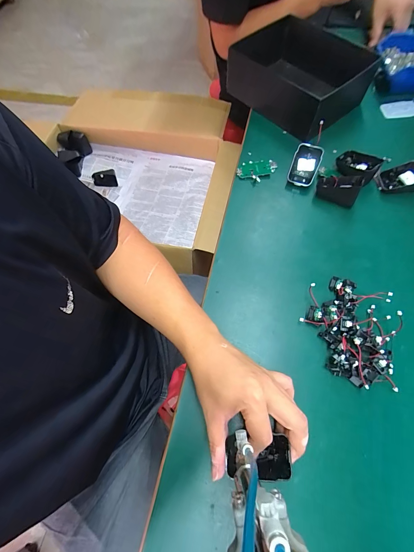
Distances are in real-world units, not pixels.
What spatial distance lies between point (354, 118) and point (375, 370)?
0.50 meters

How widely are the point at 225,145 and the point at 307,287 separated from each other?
0.49m

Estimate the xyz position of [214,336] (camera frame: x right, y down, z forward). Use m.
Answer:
(0.009, 0.077, 0.327)

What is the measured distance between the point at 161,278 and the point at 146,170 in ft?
1.76

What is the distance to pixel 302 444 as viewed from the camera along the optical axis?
269 millimetres

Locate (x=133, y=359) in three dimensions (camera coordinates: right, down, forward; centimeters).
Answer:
(-11.8, 13.4, 41.5)

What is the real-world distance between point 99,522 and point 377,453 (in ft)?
1.28

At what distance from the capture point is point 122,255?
0.36 meters

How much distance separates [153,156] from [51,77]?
4.742 ft

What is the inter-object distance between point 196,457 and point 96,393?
0.15m

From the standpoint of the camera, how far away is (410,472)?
294mm

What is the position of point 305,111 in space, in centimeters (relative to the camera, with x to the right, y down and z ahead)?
(17.9, -29.9, 47.0)

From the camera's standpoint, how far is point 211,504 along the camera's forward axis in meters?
0.29

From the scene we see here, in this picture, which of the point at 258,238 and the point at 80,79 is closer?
the point at 258,238

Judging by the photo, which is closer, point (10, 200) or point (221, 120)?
point (10, 200)

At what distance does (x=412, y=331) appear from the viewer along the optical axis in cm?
35.4

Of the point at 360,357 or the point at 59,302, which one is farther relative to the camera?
the point at 360,357

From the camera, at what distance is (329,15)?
1.978ft

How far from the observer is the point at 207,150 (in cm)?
72.0

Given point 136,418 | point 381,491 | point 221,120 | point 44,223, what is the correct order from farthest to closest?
point 221,120
point 136,418
point 381,491
point 44,223

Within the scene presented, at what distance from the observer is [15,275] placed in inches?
8.91

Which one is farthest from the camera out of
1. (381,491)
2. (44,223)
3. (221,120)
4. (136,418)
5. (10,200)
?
(221,120)

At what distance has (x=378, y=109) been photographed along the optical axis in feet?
1.73
